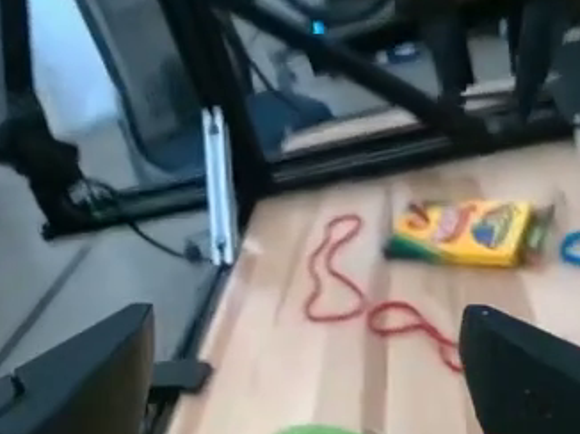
<question>The yellow-and-green crayon box length?</question>
<answer>Around 4 inches</answer>
